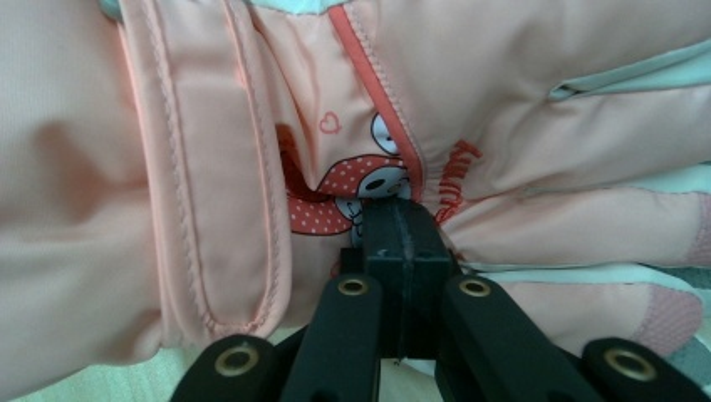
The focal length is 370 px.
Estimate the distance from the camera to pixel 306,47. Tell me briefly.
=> 79 millimeters or so.
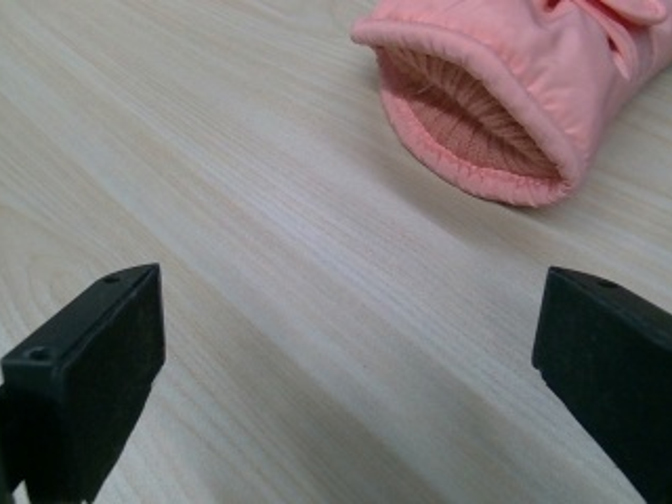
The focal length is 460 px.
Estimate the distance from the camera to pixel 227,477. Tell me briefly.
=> 121 millimeters or so.
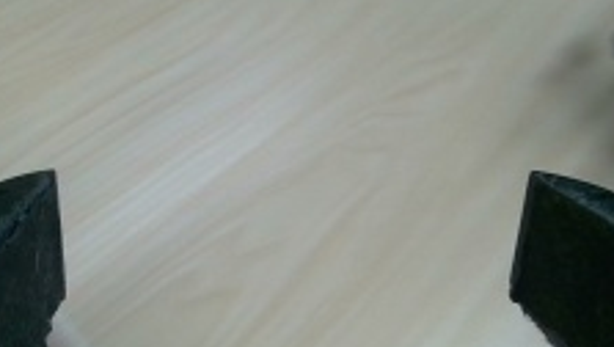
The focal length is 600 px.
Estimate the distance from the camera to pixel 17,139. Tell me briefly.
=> 315 millimeters or so.
